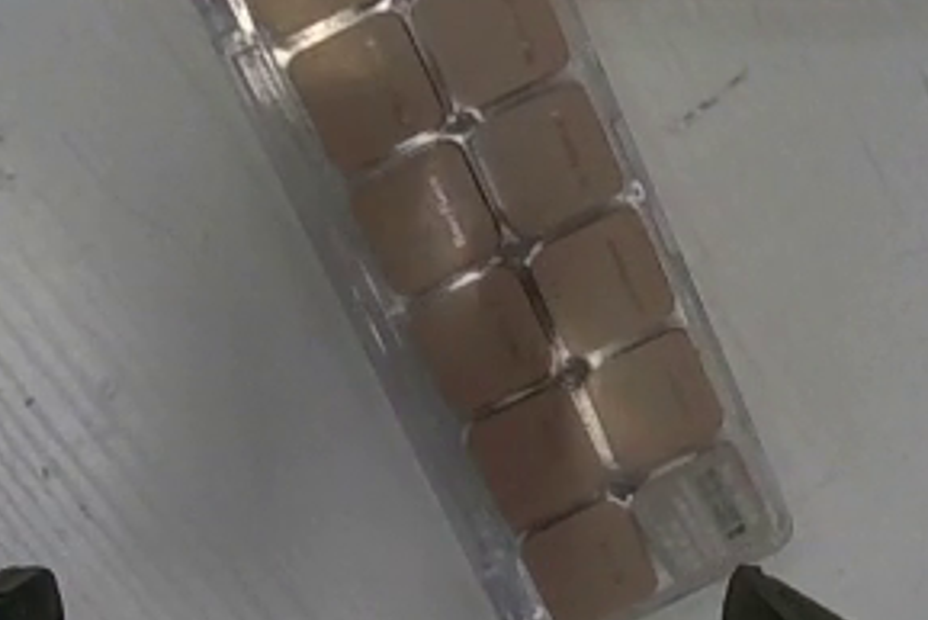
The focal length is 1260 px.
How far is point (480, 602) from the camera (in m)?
0.221
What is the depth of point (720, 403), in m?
0.209
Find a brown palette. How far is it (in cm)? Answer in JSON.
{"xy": [480, 223], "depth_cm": 19.4}
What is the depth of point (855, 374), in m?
0.217
